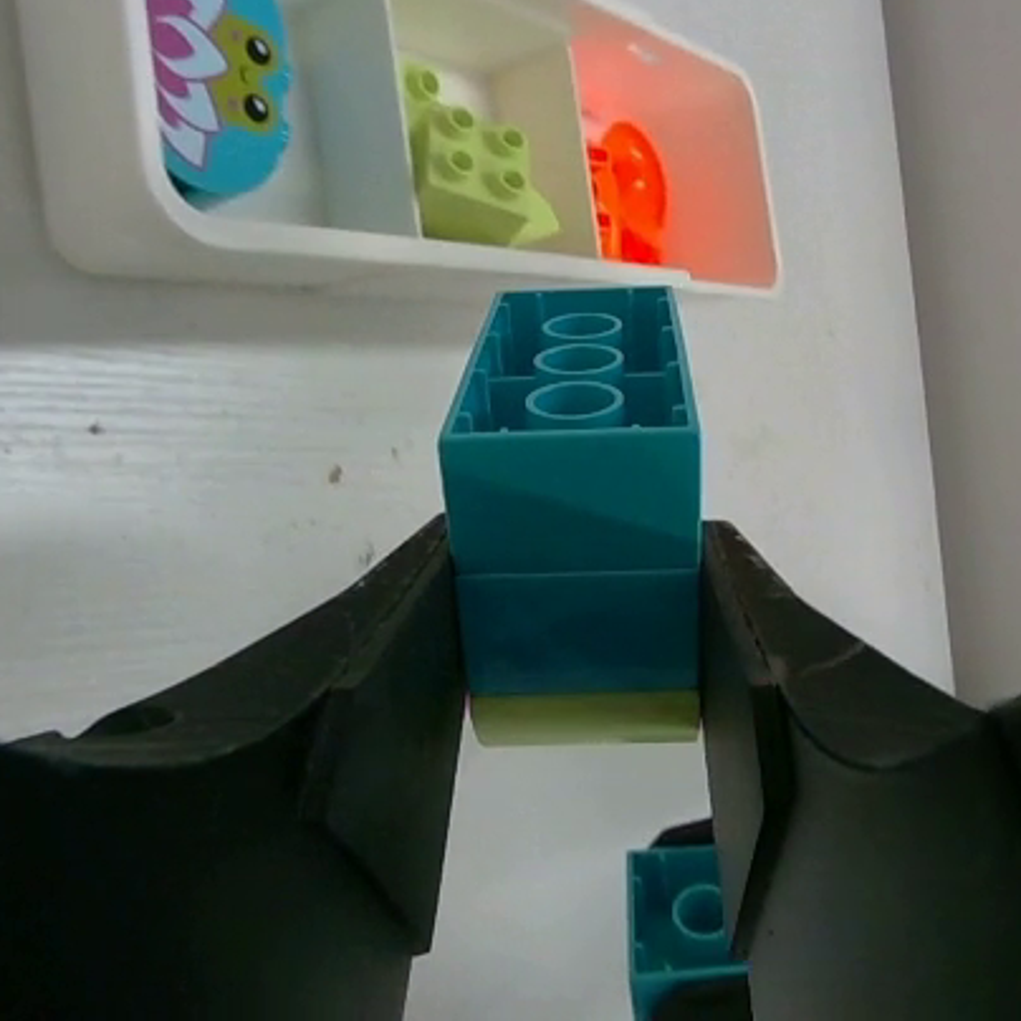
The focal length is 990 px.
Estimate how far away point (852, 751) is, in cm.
6.1
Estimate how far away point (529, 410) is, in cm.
12.7
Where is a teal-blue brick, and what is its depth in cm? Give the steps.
Position in the image: (572, 494)
Edges: (446, 491), (698, 491)
Size in pixels = 698 - 446 = 252 px
Real size ≈ 3.1 cm
Distance = focal length * real size / size in pixels = 990 * 3.1 / 252 = 12.2 cm
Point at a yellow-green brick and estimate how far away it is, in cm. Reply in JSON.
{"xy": [572, 718], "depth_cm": 13.4}
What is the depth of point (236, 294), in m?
0.268
